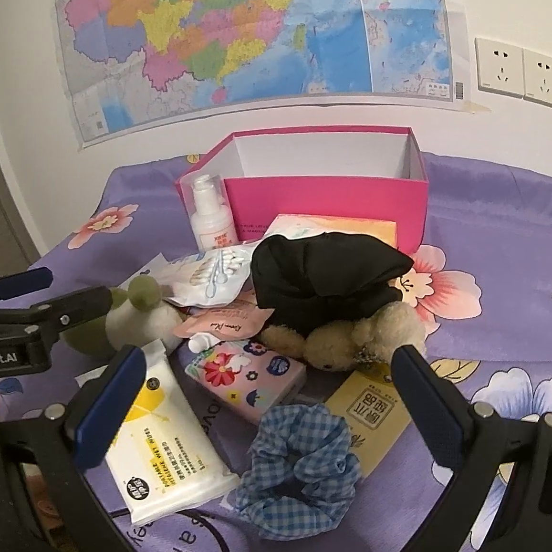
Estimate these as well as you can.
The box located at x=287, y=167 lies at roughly 46.2 cm from the camera.
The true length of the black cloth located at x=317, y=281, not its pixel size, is 8.3 cm.
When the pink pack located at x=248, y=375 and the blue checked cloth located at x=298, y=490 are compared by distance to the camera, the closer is the blue checked cloth.
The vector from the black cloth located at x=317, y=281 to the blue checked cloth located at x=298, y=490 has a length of 12.4 cm.
